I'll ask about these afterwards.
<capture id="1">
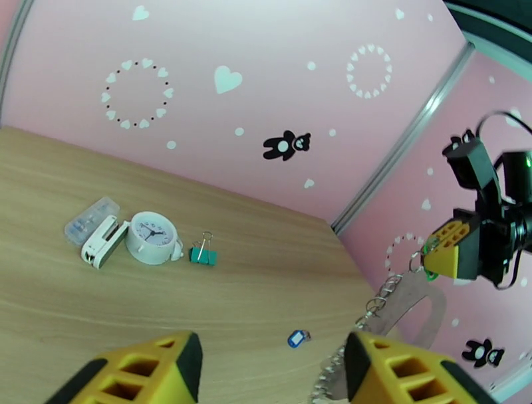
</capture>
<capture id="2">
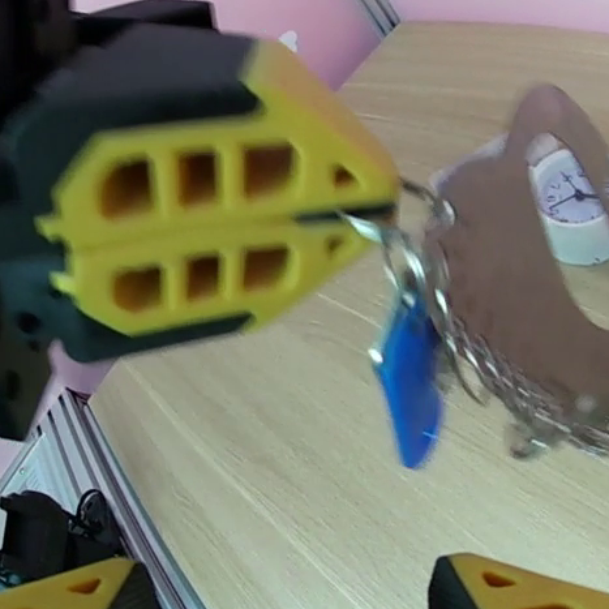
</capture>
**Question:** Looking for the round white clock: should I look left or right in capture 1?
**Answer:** left

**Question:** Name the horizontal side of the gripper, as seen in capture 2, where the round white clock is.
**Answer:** right

